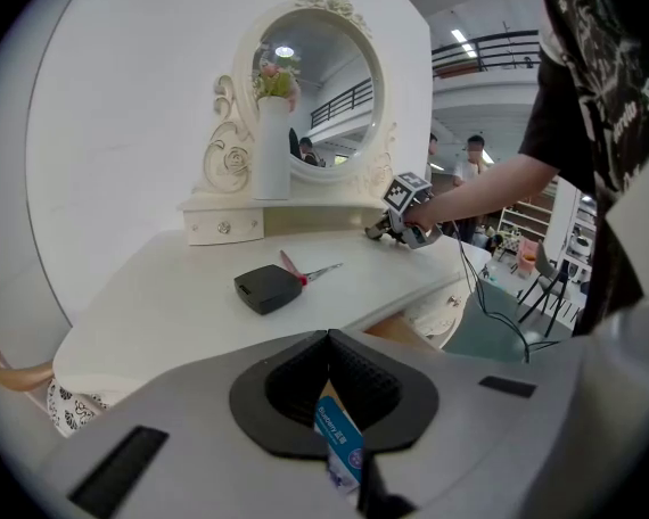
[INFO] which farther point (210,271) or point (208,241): point (208,241)
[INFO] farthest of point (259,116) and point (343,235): point (343,235)
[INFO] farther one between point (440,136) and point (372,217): point (440,136)
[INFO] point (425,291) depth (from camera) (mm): 261
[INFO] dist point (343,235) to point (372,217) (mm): 178
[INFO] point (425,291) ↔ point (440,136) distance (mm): 4421
